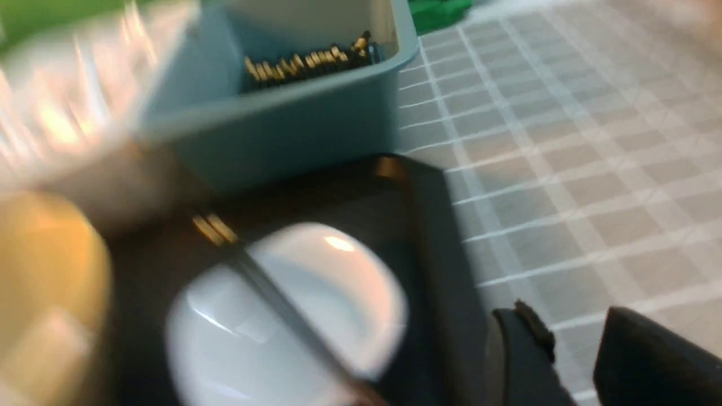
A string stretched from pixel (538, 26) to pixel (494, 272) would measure 30.9 centimeters.
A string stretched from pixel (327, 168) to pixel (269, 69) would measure 23.4 centimeters.
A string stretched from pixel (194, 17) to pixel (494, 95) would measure 31.9 centimeters.
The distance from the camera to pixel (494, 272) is 30.1 centimeters.
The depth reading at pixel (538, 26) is 50.2 centimeters.
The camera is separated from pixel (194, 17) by 53.0 centimeters.
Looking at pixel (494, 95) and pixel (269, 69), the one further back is pixel (269, 69).
